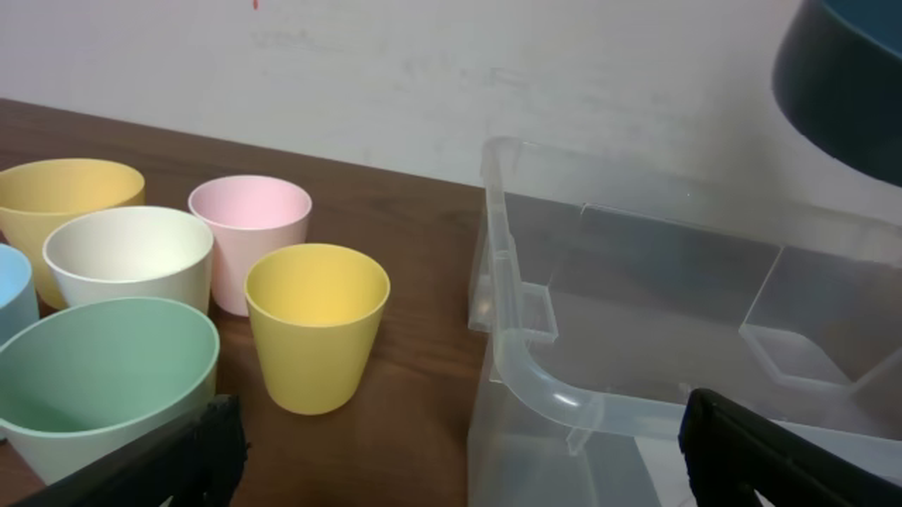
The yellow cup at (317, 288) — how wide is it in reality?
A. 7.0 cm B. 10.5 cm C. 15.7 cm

A

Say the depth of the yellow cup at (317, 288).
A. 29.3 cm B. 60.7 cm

A

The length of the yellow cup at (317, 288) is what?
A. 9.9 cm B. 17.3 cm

A

